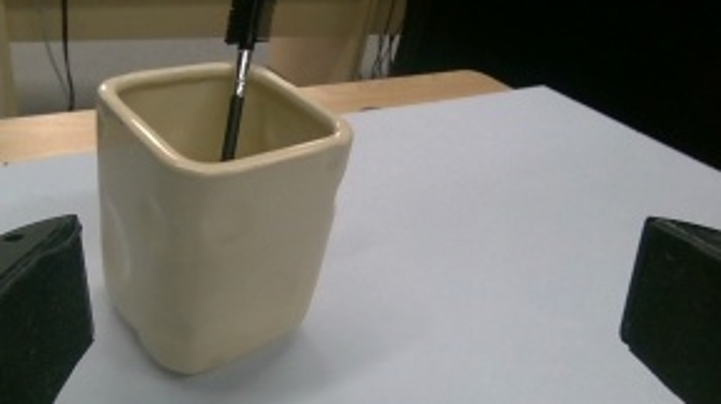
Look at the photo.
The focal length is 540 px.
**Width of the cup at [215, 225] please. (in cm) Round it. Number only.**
9

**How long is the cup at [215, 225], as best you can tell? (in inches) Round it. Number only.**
5

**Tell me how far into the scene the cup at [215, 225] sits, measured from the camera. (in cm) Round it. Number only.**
18

